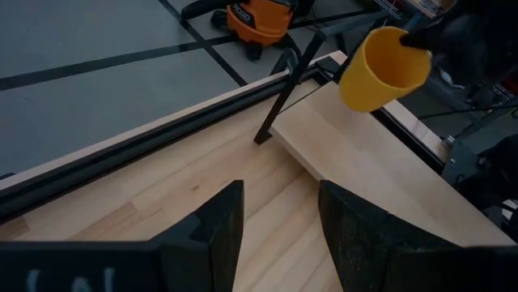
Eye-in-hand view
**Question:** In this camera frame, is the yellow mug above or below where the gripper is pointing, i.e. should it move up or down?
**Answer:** up

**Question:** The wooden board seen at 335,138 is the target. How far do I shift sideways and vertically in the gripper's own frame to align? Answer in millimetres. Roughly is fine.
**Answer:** 98 to the right; 62 down

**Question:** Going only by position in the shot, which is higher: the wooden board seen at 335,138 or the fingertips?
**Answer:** the wooden board seen at 335,138

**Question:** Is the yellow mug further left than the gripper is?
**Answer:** no

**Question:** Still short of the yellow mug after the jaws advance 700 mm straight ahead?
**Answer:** no

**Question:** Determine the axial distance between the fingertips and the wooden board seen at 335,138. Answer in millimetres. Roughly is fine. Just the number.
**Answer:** 271

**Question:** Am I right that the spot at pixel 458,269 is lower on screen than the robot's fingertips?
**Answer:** yes

